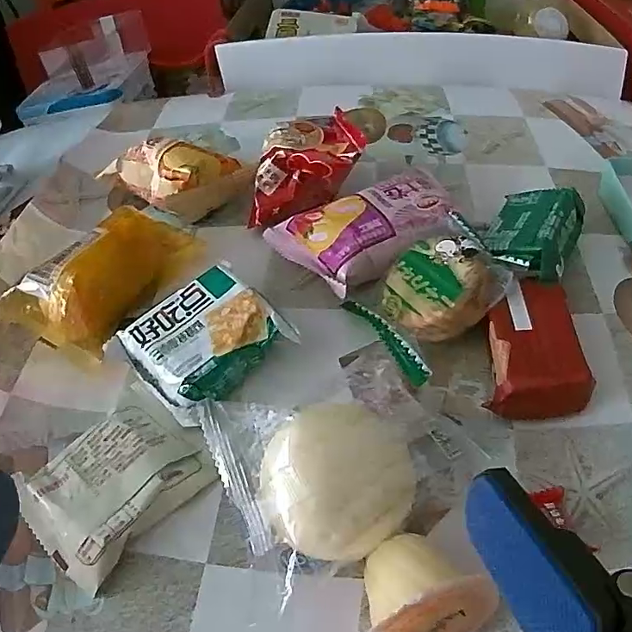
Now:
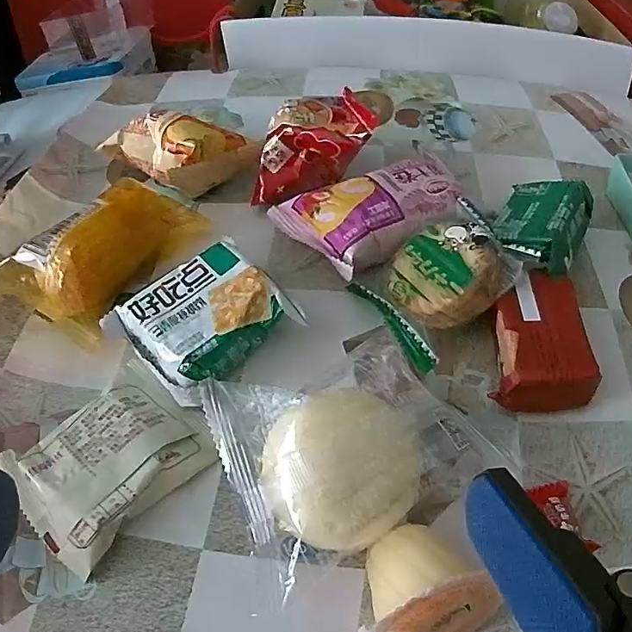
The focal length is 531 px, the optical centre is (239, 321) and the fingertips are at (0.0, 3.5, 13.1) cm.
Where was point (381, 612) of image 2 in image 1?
[376, 619]
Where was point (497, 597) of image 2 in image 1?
[492, 600]
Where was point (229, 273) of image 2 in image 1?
[226, 296]
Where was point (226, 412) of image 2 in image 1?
[224, 431]
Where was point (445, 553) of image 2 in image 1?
[436, 560]
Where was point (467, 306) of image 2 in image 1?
[459, 318]
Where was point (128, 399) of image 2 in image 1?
[132, 420]
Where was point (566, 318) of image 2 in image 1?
[558, 325]
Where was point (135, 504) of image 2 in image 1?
[140, 522]
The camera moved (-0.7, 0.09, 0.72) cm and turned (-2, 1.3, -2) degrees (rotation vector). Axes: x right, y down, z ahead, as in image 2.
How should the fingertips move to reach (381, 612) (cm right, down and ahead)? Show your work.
Match in image 1: (376, 619)
Lens distortion: too large to triangulate
Depth by eye ≈ 13.8 cm
Right of the camera ≈ 4.3 cm
Down from the camera ≈ 8.7 cm
From the fingertips = (right, down, depth) - fingertips = (4.3, 8.7, 13.8) - (0.0, 3.5, 13.1) = (4.3, 5.2, 0.7) cm
Would the fingertips close on that exact spot? no
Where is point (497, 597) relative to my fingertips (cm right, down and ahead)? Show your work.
Match in image 1: (492, 600)
Lens distortion: too large to triangulate
Depth by eye ≈ 13.7 cm
Right of the camera ≈ 8.1 cm
Down from the camera ≈ 8.7 cm
From the fingertips = (right, down, depth) - fingertips = (8.1, 8.7, 13.7) - (0.0, 3.5, 13.1) = (8.1, 5.2, 0.6) cm
Would the fingertips close on that exact spot? no
